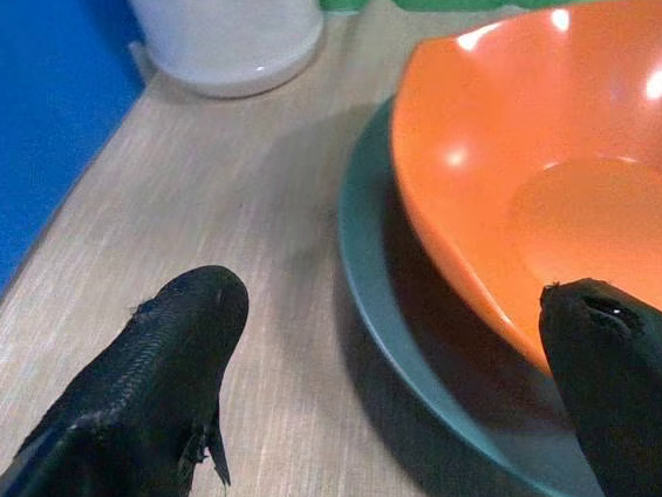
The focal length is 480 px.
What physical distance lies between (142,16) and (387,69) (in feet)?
0.44

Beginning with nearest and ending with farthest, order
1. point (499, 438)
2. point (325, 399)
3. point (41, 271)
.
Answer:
point (499, 438)
point (325, 399)
point (41, 271)

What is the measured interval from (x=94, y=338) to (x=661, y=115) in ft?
0.89

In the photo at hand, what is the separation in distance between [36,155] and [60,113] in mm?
25

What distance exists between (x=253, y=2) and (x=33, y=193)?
0.14 meters

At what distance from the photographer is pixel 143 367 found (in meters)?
0.07

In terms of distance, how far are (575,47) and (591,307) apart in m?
0.17

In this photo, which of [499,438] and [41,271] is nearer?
[499,438]

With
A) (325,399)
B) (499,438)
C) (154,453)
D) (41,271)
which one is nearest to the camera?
(154,453)

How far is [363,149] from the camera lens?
0.733 ft

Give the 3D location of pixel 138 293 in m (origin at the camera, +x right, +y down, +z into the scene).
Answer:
(-0.089, 0.021, 0.224)

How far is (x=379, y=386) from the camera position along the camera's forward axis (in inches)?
7.08

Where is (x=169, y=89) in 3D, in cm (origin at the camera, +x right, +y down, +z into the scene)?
(-9.9, -9.8, 29.9)

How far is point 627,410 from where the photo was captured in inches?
2.72

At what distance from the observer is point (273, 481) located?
17.0 cm

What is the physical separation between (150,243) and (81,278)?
0.04m

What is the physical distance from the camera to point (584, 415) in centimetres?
8.0

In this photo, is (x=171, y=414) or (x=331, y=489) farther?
(x=331, y=489)

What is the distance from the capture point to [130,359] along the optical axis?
6.6 centimetres

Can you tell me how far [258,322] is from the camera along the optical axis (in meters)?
0.20

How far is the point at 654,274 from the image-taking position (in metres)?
0.19

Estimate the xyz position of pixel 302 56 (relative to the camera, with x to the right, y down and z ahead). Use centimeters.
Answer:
(-1.6, -11.1, 27.9)

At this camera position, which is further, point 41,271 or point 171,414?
point 41,271
